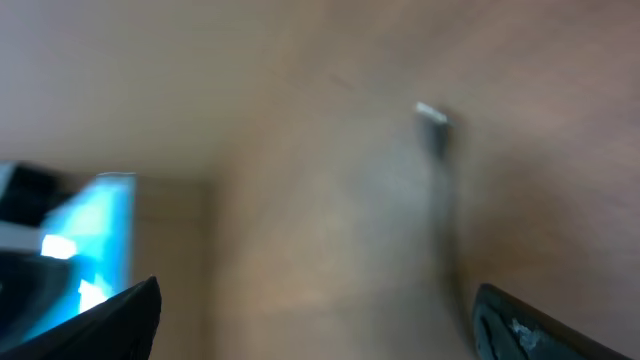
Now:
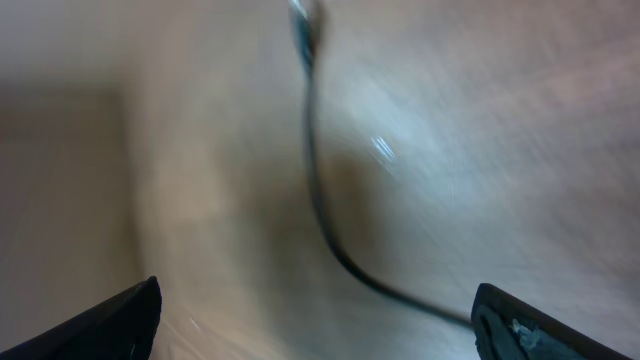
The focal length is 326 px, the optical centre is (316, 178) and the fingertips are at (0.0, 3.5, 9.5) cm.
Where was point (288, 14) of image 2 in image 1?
[415, 120]
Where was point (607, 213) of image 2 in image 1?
out of view
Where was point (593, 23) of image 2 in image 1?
out of view
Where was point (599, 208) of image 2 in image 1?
out of view
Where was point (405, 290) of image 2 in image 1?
out of view
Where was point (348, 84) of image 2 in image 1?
[489, 181]
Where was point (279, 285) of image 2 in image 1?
out of view
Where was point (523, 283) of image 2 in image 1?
out of view
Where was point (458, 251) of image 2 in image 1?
out of view
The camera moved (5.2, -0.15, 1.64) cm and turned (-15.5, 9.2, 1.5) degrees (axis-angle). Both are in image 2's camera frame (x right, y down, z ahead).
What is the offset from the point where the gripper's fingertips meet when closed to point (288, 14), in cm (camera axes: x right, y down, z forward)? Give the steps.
Match in image 1: (415, 120)
Lens distortion: small
Corrected for the turn = (415, 120) rotated by (15.5, -9.2, -1.5) degrees = (363, 24)
Parallax in x = 363 - 288 = 75 px
Pixels from centre = 363 - 316 = 47 px
Depth = (focal length * move right - pixels from centre * move ahead) / parallax = (326 * 5.2 - 47 * 1.64) / 75 = (1695.2 - 77.08) / 75 = 1618.12 / 75 = 21.6 cm
Right of the camera = (x - centre x) * depth / focal length = (288 - 316) * 21.6 / 326 = -1.9 cm
Down from the camera = (y - centre y) * depth / focal length = (14 - 178) * 21.6 / 326 = -10.9 cm
From the fingertips = (right, down, depth) - fingertips = (-1.9, -10.9, 21.6) - (0.0, 3.5, 9.5) = (-1.9, -14.4, 12.1) cm
Between the fingers? no
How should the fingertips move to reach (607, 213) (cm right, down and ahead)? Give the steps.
Match in image 1: out of view, so can't triangulate
Estimated depth ≈ 10.1 cm
Right of the camera = (x - centre x) * depth / focal length = (607 - 316) * 10.1 / 326 = 9.0 cm
Down from the camera = (y - centre y) * depth / focal length = (213 - 178) * 10.1 / 326 = 1.1 cm
From the fingertips = (right, down, depth) - fingertips = (9.0, 1.1, 10.1) - (0.0, 3.5, 9.5) = (9.0, -2.4, 0.6) cm
Between the fingers? no
